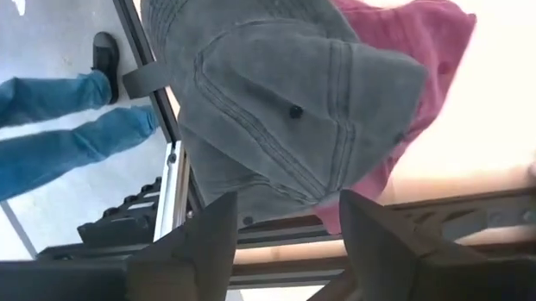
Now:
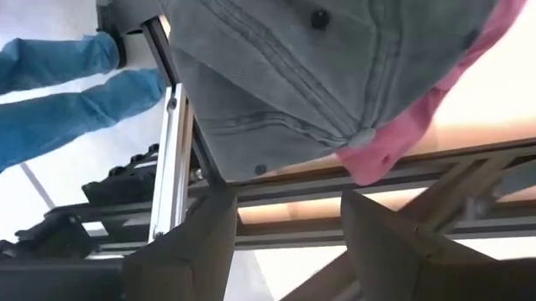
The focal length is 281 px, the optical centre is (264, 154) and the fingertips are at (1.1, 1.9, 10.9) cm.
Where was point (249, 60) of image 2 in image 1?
[242, 140]
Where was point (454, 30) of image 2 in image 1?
[388, 130]
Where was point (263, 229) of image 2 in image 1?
[250, 270]
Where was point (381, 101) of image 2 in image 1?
[342, 172]
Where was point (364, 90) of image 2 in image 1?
[330, 164]
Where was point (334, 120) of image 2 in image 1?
[307, 186]
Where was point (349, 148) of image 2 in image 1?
[320, 206]
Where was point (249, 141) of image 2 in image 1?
[239, 197]
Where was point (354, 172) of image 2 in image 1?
[325, 224]
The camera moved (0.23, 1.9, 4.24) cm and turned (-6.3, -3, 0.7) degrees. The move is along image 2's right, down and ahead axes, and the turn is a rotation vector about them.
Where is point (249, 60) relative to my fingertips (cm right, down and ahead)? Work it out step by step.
Match in image 1: (242, 140)
Lens distortion: small
Corrected for the turn = (242, 140) rotated by (6.3, 3, -0.7) degrees = (256, 109)
Disparity in y = 109 − 60 = 49 px
Pixels from centre = 109 − 154 = -45 px
Depth = (focal length × move down − pixels from centre × move ahead) / disparity = (281 × 1.9 − (-45) × 4.24) / 49 = (533.9 − (-190.8)) / 49 = 724.7 / 49 = 14.8 cm
Right of the camera = (x − centre x) × depth / focal length = (249 − 264) × 14.8 / 281 = -0.8 cm
Down from the camera = (y − centre y) × depth / focal length = (60 − 154) × 14.8 / 281 = -5.0 cm
From the fingertips = (right, down, depth) − fingertips = (-0.8, -5.0, 14.8) − (1.1, 1.9, 10.9) = (-1.9, -6.9, 3.9) cm
Between the fingers? no
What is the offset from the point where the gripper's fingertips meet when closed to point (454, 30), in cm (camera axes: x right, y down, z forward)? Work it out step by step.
Match in image 1: (388, 130)
Lens distortion: small
Corrected for the turn = (388, 130) rotated by (6.3, 3, -0.7) degrees = (408, 96)
Disparity in y = 96 − 30 = 66 px
Pixels from centre = 96 − 154 = -58 px
Depth = (focal length × move down − pixels from centre × move ahead) / disparity = (281 × 1.9 − (-58) × 4.24) / 66 = (533.9 − (-245.92)) / 66 = 779.82 / 66 = 11.8 cm
Right of the camera ≈ 8.1 cm
Down from the camera ≈ -5.3 cm
From the fingertips = (right, down, depth) − fingertips = (8.1, -5.3, 11.8) − (1.1, 1.9, 10.9) = (7.0, -7.2, 0.9) cm
Between the fingers? no
